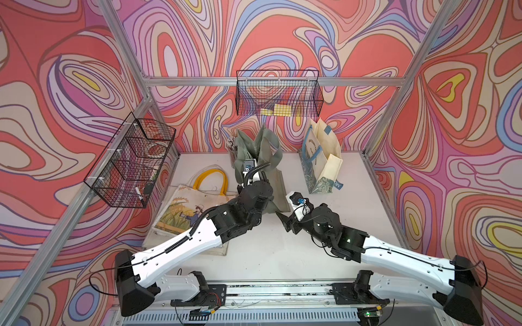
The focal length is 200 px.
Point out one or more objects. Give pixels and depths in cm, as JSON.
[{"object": "yellow sticky notes", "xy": [278, 109], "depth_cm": 93.4}]
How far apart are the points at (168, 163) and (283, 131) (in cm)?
70.7
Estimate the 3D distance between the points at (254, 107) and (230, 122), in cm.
16.4
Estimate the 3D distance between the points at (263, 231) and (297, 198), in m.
0.390
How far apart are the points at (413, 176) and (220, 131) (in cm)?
99.0
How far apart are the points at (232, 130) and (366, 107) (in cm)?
73.0
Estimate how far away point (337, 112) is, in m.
1.059
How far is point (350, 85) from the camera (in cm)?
96.2
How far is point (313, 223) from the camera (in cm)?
56.2
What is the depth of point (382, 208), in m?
0.996
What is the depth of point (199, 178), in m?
1.085
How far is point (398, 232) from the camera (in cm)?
93.3
